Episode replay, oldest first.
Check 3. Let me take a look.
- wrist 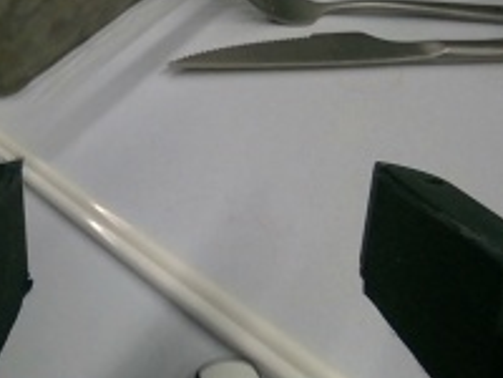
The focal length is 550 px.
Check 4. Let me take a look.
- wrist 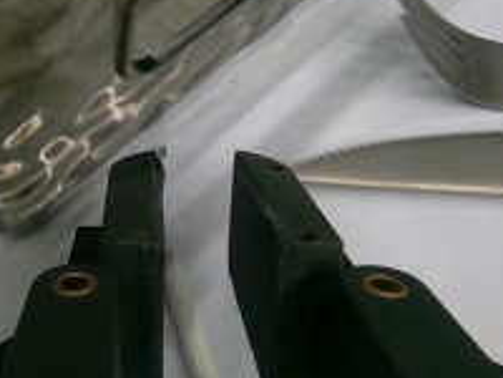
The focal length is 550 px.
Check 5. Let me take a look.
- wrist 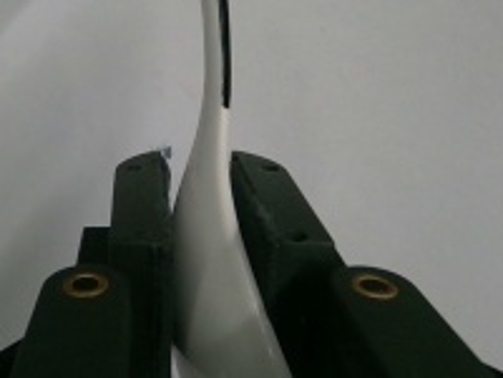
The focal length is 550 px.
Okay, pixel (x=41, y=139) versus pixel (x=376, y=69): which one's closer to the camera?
Pixel (x=41, y=139).
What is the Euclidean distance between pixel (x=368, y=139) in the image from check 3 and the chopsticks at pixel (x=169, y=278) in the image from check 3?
10.3 centimeters.
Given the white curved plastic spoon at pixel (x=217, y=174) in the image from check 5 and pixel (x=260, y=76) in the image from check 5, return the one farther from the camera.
Pixel (x=260, y=76) in the image from check 5.
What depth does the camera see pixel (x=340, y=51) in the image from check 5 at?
22.1 centimeters.
